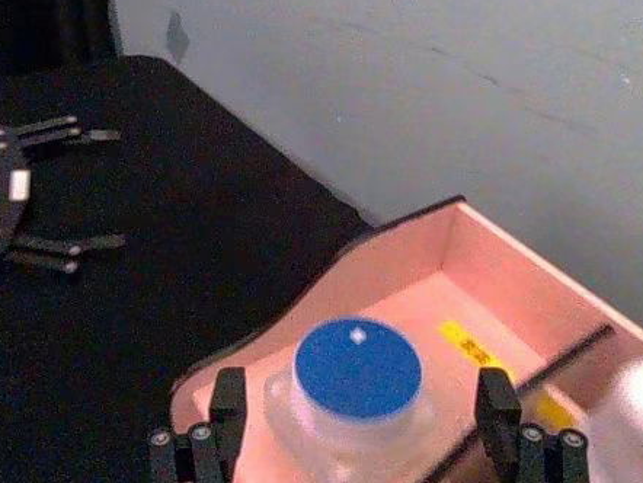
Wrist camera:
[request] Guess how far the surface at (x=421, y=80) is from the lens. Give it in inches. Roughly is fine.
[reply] It's about 17 inches away.
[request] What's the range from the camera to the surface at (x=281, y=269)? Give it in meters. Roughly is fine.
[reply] 0.48 meters.
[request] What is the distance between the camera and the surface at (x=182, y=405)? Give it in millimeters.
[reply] Roughly 289 millimeters.
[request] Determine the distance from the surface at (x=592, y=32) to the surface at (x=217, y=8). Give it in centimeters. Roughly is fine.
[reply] It comes to 45 centimeters.
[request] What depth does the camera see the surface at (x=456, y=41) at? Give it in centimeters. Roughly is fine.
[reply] Estimated at 39 centimeters.
